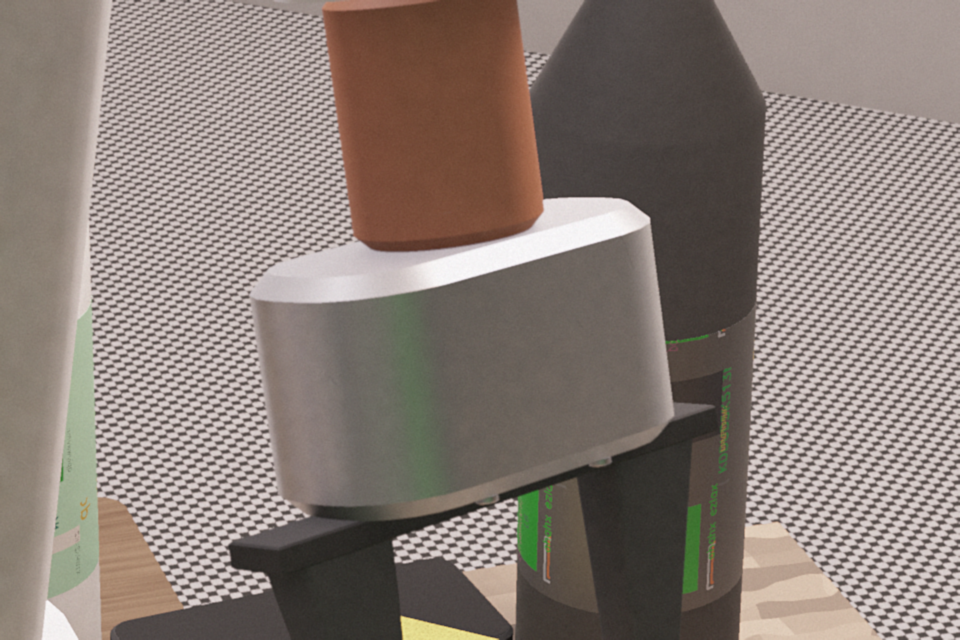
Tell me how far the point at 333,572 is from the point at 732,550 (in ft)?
2.257

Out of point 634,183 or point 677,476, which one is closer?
point 677,476

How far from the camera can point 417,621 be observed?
145.7 cm

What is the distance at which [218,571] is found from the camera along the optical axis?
117.66 inches

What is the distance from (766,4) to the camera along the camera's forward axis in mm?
3867

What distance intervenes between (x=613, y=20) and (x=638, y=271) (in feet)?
1.843

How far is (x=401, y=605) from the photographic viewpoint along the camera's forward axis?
1.533 m

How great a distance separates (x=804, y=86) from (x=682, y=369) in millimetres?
2488

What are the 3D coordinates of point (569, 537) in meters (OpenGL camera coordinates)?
(0.034, -0.082, -1.460)

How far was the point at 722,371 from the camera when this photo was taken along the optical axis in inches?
56.47

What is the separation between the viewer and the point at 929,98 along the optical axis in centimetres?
383.7

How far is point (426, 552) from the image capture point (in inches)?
118.95

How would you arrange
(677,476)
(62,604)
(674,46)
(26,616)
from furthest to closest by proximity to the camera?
(62,604), (674,46), (26,616), (677,476)

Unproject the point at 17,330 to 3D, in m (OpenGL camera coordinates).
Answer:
(-0.122, -0.003, -1.024)

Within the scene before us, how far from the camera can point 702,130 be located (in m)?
1.387

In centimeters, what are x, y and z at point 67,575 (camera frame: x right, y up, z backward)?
(-15.7, -9.7, -147.2)

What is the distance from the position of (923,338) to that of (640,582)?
8.350ft

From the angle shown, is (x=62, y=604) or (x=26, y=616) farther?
(x=62, y=604)

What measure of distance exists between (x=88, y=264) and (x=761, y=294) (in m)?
2.062

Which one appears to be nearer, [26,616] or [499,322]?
[499,322]

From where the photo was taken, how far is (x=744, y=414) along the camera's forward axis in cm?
145.8

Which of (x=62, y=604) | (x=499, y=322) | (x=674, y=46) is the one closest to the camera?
(x=499, y=322)

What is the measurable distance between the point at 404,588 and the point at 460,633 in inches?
3.90
